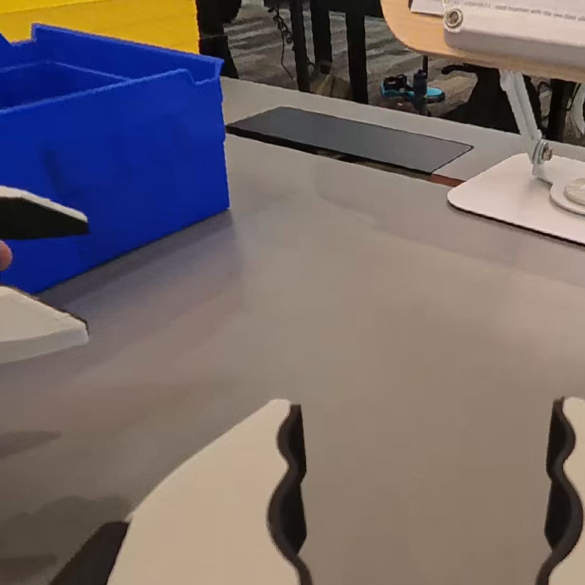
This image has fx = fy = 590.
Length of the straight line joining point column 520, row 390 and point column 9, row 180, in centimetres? 30.6 centimetres
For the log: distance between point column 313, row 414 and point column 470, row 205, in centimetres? 27.7 centimetres
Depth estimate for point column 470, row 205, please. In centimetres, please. 50.1 centimetres
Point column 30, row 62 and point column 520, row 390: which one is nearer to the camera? point column 520, row 390
